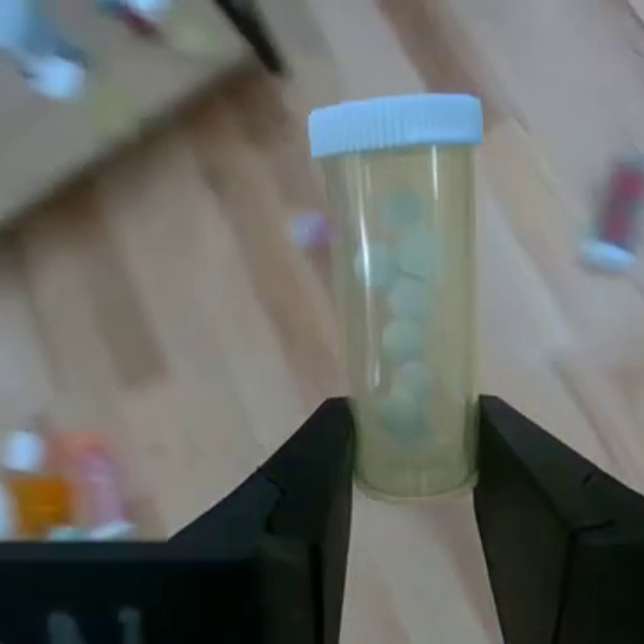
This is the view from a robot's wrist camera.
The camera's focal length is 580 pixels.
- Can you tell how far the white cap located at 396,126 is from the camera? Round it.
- About 0.08 metres
